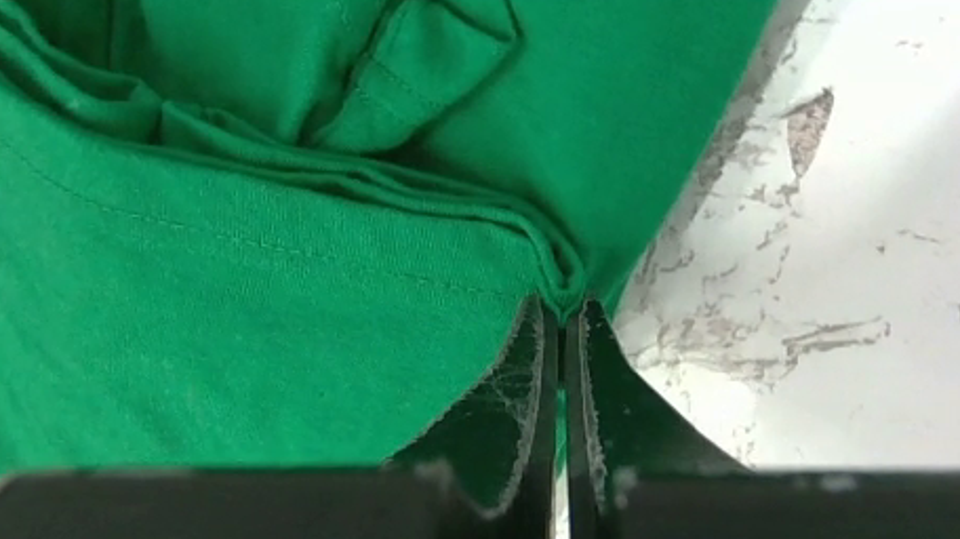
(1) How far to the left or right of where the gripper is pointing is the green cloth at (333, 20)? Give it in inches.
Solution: left by 1.7 inches
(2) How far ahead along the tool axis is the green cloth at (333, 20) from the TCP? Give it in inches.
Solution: around 1.7 inches
